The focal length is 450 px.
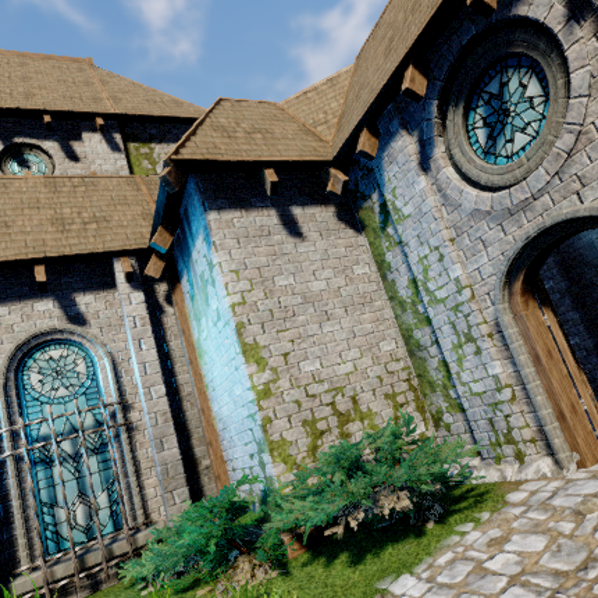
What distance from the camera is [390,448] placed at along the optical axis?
18.3ft

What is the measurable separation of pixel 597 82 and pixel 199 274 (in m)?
6.50

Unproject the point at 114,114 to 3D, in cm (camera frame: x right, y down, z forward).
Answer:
(-547, -552, 1392)

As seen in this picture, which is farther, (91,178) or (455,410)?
(91,178)

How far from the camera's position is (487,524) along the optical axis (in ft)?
15.7

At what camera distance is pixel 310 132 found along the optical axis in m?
9.60

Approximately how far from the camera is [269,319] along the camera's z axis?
23.8 feet

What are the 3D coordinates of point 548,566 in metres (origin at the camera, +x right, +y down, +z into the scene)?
(2.16, 2.30, 3.64)

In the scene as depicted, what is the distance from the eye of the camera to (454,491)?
6.25 meters

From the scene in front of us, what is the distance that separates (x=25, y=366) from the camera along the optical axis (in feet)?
28.0

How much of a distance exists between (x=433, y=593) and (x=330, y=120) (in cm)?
876

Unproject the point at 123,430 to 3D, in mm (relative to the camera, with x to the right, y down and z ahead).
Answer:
(-3256, 2470, 8548)

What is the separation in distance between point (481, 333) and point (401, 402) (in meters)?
2.15

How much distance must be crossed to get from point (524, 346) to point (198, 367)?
6.28 meters

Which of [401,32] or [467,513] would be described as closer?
[467,513]

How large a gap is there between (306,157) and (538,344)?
4.98 metres

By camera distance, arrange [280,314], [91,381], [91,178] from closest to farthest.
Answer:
[280,314] < [91,381] < [91,178]

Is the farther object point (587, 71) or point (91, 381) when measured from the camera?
point (91, 381)

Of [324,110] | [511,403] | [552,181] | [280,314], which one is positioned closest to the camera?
[552,181]

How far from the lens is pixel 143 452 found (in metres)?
8.64

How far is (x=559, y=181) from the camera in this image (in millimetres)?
4935

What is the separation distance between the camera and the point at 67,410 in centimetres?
852

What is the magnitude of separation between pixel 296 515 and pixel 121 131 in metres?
13.3
